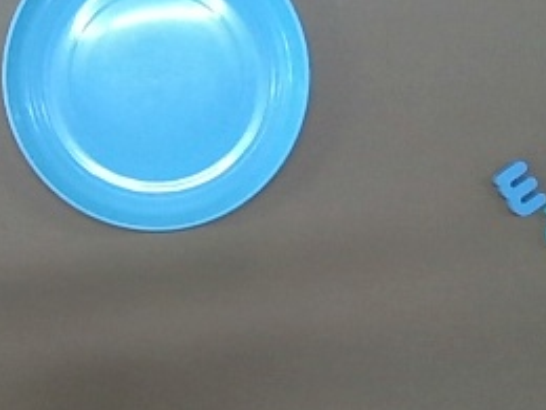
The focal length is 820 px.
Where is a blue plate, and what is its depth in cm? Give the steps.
Pixel: (154, 62)
Edges: (3, 75), (307, 75)
Size in pixels = 307 - 3 = 304 px
Actual size ~ 19.6 cm
Depth = focal length * actual size / size in pixels = 820 * 19.6 / 304 = 52.9 cm
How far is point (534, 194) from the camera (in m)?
0.568
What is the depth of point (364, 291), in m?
0.577
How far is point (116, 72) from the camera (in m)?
0.539
